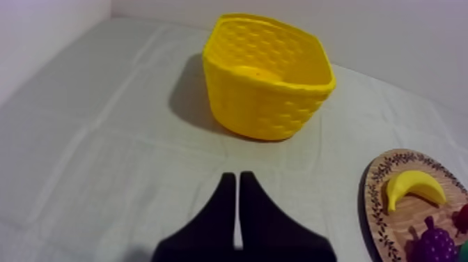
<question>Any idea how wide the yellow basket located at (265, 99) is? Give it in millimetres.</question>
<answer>Approx. 165 millimetres.</answer>
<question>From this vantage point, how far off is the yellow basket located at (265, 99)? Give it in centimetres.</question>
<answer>Approx. 31.9 centimetres.</answer>
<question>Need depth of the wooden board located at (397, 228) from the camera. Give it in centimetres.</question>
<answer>Approx. 31.3 centimetres.</answer>
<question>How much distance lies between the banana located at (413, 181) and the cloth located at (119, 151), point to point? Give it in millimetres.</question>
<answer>Approx. 443 millimetres.</answer>
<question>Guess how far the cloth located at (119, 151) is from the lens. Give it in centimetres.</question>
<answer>Approx. 32.5 centimetres.</answer>
